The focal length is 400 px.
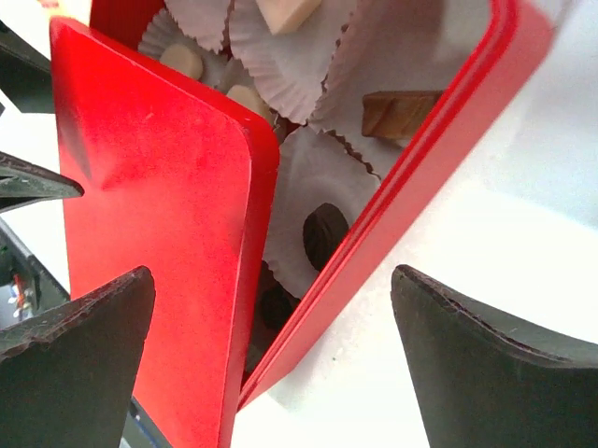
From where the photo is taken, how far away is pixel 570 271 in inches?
6.42

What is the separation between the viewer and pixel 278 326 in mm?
245

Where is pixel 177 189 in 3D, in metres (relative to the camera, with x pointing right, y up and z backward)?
(-0.056, 0.016, -0.182)

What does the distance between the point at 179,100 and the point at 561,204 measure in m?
0.16

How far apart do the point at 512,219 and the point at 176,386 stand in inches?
8.02

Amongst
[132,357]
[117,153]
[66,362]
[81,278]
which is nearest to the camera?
[66,362]

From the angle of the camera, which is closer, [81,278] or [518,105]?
[518,105]

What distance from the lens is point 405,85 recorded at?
179 mm

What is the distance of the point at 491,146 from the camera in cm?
16.9

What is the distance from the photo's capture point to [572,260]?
0.16m

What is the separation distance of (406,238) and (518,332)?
0.386ft

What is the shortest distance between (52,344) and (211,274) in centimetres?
10.4

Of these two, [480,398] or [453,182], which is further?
[453,182]

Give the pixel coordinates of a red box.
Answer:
(405, 177)

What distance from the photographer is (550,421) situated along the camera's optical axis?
0.07 metres

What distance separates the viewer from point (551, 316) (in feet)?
0.56

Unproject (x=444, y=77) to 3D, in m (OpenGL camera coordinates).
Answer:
(0.061, 0.062, -0.173)

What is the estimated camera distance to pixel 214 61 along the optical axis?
9.38 inches
